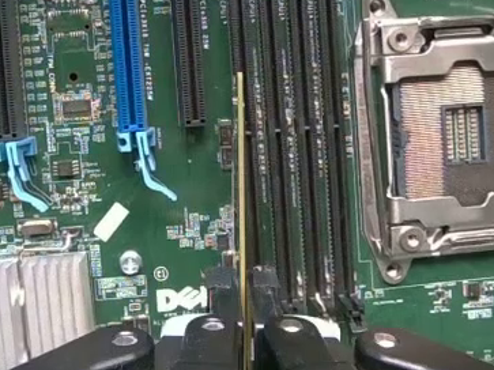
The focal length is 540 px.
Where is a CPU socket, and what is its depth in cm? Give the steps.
Position in the image: (459, 93)
Endpoints: (454, 18), (468, 252)
Size in the image = sqrt((468 - 454)**2 + (252 - 18)**2) = 234 px
Physical size ~ 8.3 cm
Distance from the camera = focal length * physical size / size in the image = 540 * 8.3 / 234 = 19.2 cm
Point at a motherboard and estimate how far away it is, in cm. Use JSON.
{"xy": [226, 27], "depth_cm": 18.6}
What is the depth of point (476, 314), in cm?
19.5
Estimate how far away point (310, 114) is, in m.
0.19
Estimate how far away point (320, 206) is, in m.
0.19
